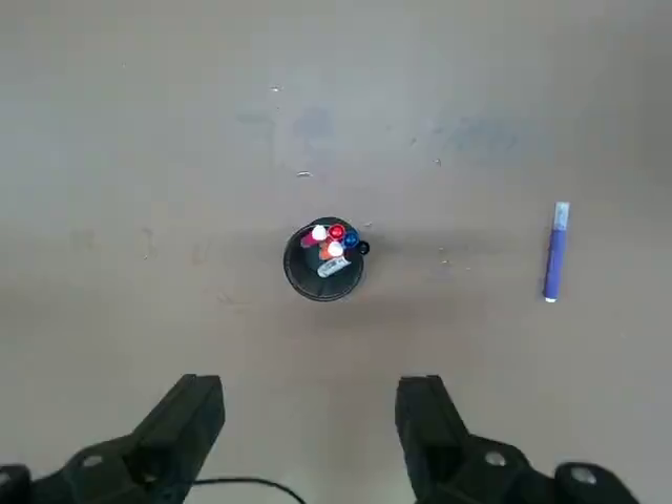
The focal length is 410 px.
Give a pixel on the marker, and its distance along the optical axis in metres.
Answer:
(557, 252), 0.528 metres

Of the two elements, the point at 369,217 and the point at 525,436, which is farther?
the point at 525,436

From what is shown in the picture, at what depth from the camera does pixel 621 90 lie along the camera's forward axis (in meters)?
0.490

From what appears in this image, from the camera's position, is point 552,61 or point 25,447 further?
point 25,447

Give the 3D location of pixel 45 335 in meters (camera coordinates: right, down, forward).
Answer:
(-0.437, 0.118, 0.599)

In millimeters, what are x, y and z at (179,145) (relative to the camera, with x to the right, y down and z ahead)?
(-210, -146, 531)

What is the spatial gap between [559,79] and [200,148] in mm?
458

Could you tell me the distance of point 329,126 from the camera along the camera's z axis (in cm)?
51.7

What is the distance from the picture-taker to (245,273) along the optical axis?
562 millimetres

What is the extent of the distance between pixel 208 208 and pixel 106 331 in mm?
245

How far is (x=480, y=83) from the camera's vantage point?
1.630 feet

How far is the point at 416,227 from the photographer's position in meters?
0.537

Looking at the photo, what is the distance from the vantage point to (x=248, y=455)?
2.041ft

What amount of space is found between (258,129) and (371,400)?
0.409m

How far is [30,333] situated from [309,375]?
1.376ft

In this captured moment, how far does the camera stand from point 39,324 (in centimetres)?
59.5

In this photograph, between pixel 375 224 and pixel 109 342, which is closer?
pixel 375 224

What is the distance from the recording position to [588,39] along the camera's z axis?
48.1 cm
